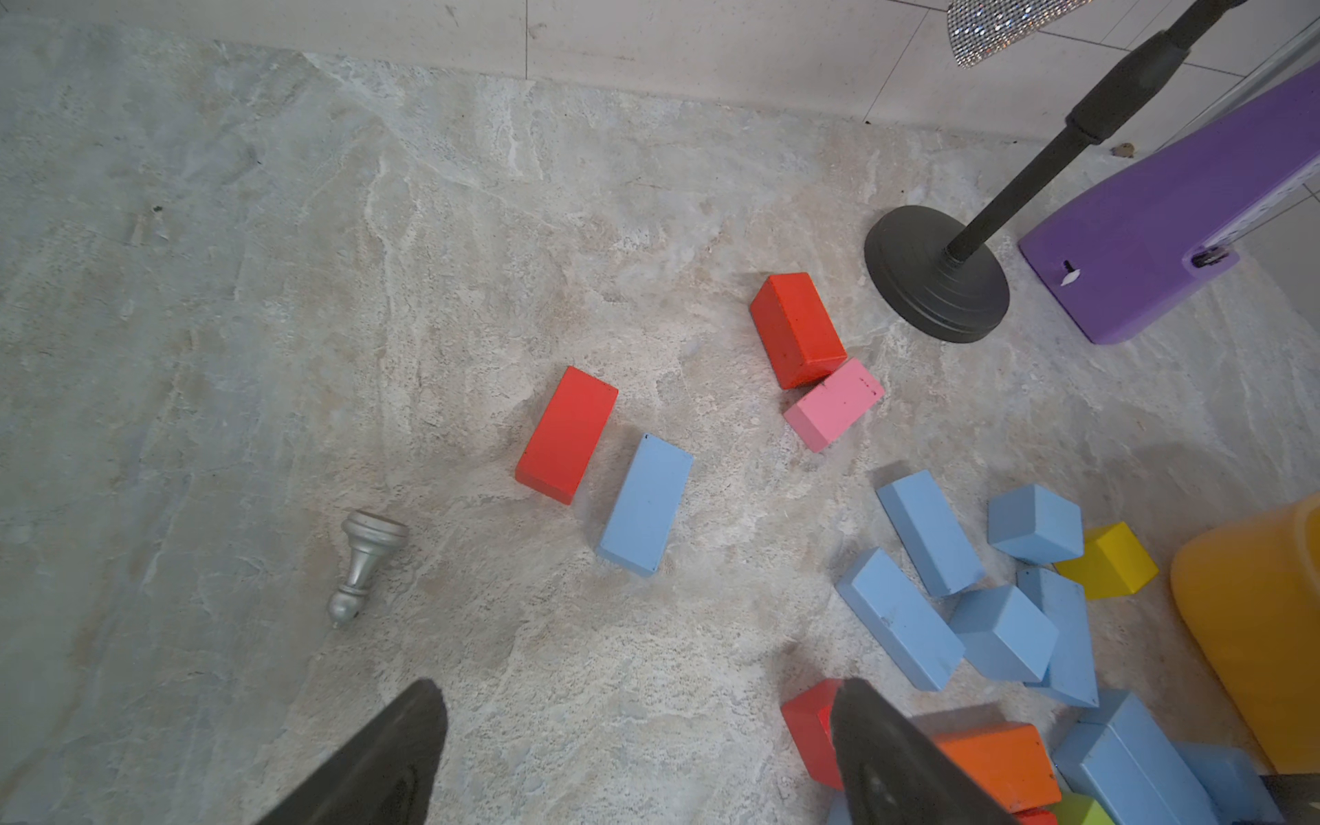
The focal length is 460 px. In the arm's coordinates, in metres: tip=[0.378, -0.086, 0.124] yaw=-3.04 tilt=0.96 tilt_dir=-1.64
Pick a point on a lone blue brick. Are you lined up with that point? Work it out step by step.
Lone blue brick: at (645, 514)
Where the gripper would land if it went straight down: (580, 687)
Error right in the picture ≈ 0.024 m
Error up in the picture ≈ 0.066 m
Picture right, in the arm's axes = (cos(yaw), sin(yaw)) = (cos(-3.04), sin(-3.04)) = (-0.995, -0.101)
Picture up, in the arm's axes = (-sin(yaw), cos(yaw)) = (0.101, -0.995)
Move = error right × picture right + error up × picture up = 0.024 × (-0.995, -0.101) + 0.066 × (0.101, -0.995) = (-0.017, -0.068) m
Goal = tip + move = (0.378, -0.086) + (-0.017, -0.068) = (0.361, -0.154) m
Length of the move = √((-0.017)² + (-0.068)²) = 0.070 m
Lined up (within 0.02 m)? 0.070 ≥ 0.02, so no
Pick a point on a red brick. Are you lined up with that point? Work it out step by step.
Red brick: at (569, 434)
Where the gripper would land if it went straight down: (580, 687)
Error right in the picture ≈ -0.013 m
Error up in the picture ≈ 0.099 m
Picture right, in the arm's axes = (cos(yaw), sin(yaw)) = (cos(-3.04), sin(-3.04)) = (-0.995, -0.101)
Picture up, in the arm's axes = (-sin(yaw), cos(yaw)) = (0.101, -0.995)
Move = error right × picture right + error up × picture up = -0.013 × (-0.995, -0.101) + 0.099 × (0.101, -0.995) = (0.023, -0.097) m
Goal = tip + move = (0.378, -0.086) + (0.023, -0.097) = (0.401, -0.183) m
Length of the move = √(0.023² + (-0.097)²) = 0.100 m
Lined up (within 0.02 m)? 0.100 ≥ 0.02, so no
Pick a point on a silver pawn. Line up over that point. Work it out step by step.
Silver pawn: at (365, 563)
Where the gripper would land if it went straight down: (580, 687)
Error right in the picture ≈ -0.087 m
Error up in the picture ≈ 0.041 m
Picture right, in the arm's axes = (cos(yaw), sin(yaw)) = (cos(-3.04), sin(-3.04)) = (-0.995, -0.101)
Picture up, in the arm's axes = (-sin(yaw), cos(yaw)) = (0.101, -0.995)
Move = error right × picture right + error up × picture up = -0.087 × (-0.995, -0.101) + 0.041 × (0.101, -0.995) = (0.091, -0.032) m
Goal = tip + move = (0.378, -0.086) + (0.091, -0.032) = (0.469, -0.118) m
Length of the move = √(0.091² + (-0.032)²) = 0.096 m
Lined up to begin with (within 0.02 m)? 0.096 ≥ 0.02, so no
